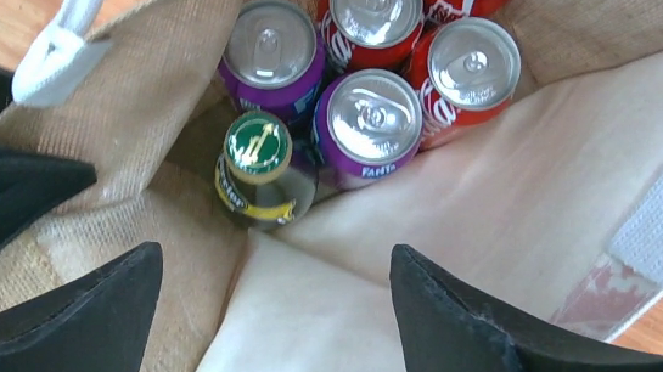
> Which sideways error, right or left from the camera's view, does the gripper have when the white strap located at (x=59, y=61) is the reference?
right
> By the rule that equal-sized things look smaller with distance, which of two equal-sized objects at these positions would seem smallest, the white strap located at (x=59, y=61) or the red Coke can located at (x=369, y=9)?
the red Coke can
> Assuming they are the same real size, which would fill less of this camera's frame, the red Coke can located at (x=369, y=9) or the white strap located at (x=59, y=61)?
the red Coke can
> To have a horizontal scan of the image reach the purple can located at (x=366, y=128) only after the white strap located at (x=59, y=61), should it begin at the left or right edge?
left
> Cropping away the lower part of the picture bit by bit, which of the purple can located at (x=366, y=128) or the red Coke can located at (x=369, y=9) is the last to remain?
the red Coke can
